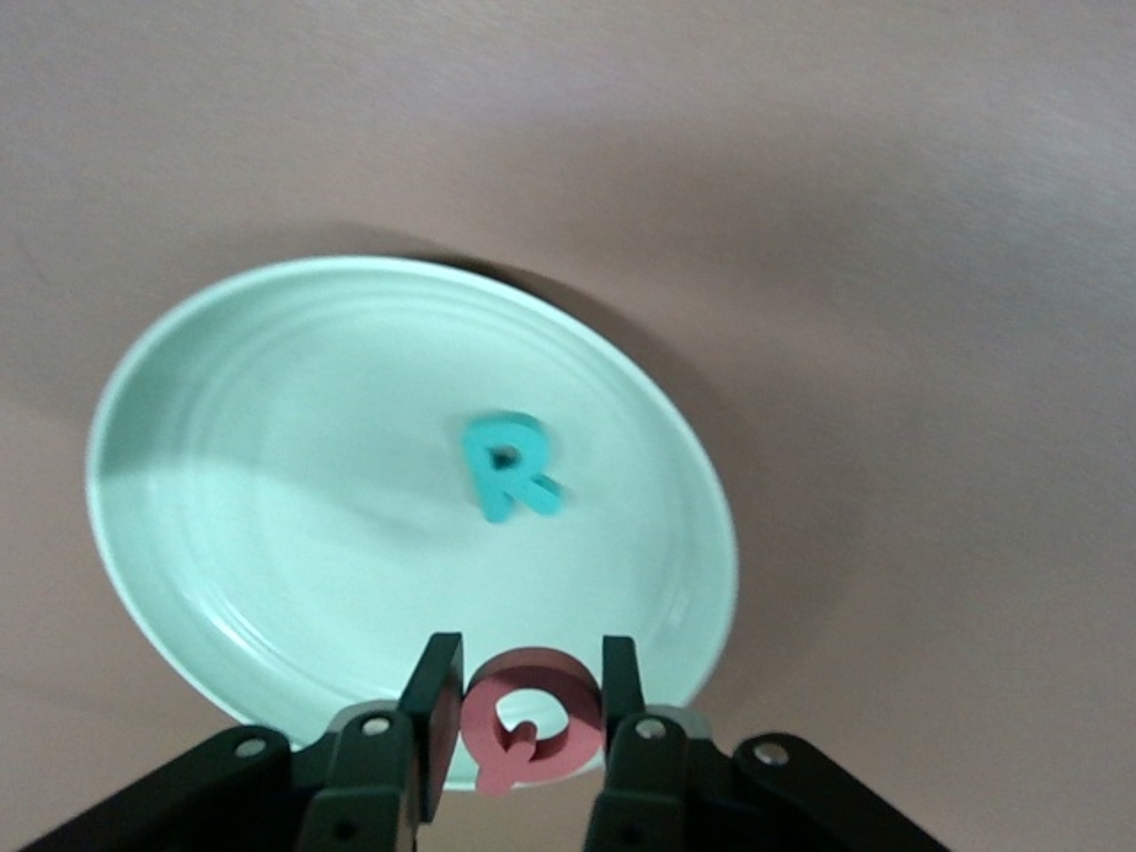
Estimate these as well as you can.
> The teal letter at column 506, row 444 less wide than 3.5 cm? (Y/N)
Y.
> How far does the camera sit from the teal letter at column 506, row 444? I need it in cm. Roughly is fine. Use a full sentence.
In this image, the depth of the teal letter at column 506, row 444 is roughly 21 cm.
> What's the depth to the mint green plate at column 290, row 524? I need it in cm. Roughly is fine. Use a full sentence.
From the viewpoint of this photo, the mint green plate at column 290, row 524 is 24 cm away.
